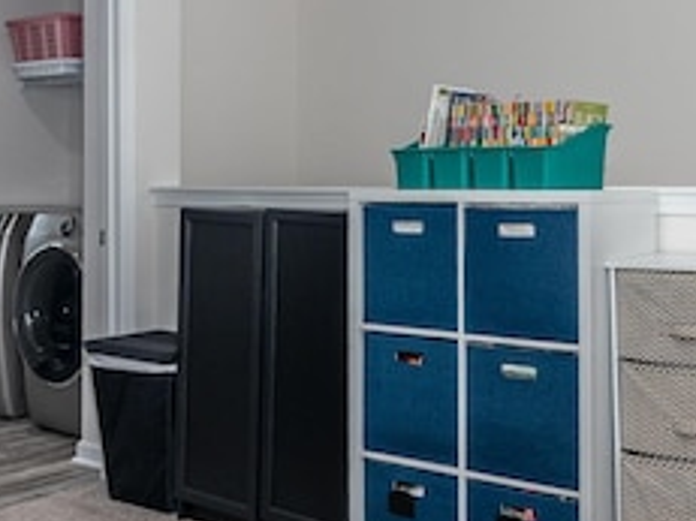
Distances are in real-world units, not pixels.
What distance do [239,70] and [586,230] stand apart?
9.45 feet

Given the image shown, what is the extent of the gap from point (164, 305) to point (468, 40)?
168 cm

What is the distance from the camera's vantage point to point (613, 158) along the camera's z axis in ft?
14.0

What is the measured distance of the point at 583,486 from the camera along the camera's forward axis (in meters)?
2.67

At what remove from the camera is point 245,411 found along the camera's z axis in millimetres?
3621

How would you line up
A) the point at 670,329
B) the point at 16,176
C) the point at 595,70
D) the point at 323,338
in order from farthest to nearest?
the point at 16,176 → the point at 595,70 → the point at 323,338 → the point at 670,329

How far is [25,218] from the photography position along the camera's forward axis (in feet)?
17.5

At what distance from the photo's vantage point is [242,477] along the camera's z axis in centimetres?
363

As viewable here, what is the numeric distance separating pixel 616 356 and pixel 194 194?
2.02 meters

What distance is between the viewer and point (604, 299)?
2727mm

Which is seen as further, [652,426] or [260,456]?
[260,456]

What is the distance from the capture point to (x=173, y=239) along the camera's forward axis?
458 centimetres

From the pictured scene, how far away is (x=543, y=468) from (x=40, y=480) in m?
2.37

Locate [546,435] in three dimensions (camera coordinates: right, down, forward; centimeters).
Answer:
(49, 43, 273)

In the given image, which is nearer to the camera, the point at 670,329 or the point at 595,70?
the point at 670,329

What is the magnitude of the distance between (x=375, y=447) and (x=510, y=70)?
2.07m

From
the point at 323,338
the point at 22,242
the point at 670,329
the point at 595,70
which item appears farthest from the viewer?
the point at 22,242

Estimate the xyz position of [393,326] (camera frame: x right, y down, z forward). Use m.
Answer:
(0.13, 0.18, 3.04)

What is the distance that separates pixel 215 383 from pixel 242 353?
0.16m

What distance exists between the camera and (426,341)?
297cm

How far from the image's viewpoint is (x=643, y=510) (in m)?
2.71

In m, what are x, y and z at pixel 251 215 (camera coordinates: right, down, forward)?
(-0.30, -0.15, 3.60)

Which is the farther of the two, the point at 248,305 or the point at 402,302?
the point at 248,305
